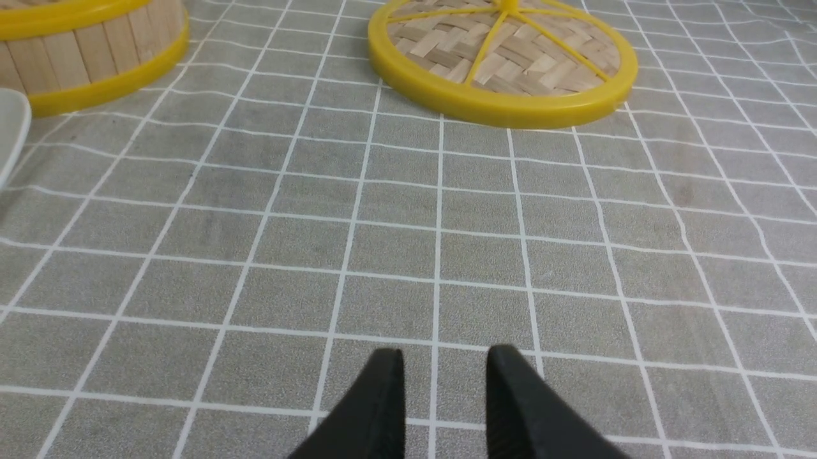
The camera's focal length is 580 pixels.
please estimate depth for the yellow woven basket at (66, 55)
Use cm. 36.6 centimetres
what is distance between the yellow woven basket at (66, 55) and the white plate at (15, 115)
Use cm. 5.6 centimetres
